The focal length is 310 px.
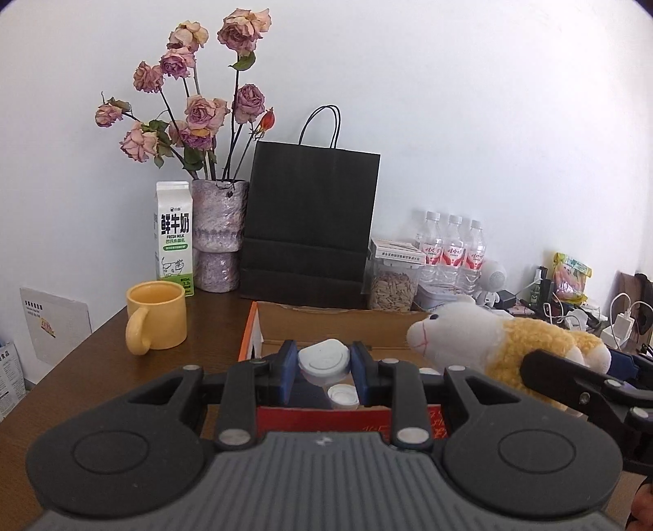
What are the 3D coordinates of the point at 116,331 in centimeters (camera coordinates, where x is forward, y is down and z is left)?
(41.1, 9.7, 34.4)

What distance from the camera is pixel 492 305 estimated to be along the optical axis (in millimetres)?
731

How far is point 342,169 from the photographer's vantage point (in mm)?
575

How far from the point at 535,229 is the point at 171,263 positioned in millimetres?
939

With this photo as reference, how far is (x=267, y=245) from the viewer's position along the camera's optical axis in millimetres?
611

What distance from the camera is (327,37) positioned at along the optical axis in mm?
579

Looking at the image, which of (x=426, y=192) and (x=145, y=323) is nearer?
(x=145, y=323)

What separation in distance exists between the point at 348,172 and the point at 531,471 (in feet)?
1.92

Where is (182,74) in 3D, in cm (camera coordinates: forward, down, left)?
(39.7, -33.9, 24.3)

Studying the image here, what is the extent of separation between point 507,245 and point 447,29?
62.2cm

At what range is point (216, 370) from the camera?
38.0cm

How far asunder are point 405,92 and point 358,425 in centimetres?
70.3

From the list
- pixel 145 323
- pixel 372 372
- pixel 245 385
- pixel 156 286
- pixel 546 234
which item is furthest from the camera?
pixel 546 234

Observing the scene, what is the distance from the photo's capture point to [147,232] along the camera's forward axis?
2.285 feet

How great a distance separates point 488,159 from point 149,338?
0.83 m

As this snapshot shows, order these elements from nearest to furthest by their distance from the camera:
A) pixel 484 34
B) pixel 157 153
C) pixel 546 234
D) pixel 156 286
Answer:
pixel 156 286
pixel 157 153
pixel 484 34
pixel 546 234

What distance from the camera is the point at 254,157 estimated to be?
0.57 m

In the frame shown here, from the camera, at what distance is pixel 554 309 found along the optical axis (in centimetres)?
70.2

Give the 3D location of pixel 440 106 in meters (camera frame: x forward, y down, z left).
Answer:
(0.634, -0.409, -0.285)

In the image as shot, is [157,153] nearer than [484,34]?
Yes

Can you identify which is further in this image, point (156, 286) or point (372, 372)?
point (156, 286)

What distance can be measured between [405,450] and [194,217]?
2.021 feet

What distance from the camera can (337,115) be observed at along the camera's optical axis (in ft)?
2.01
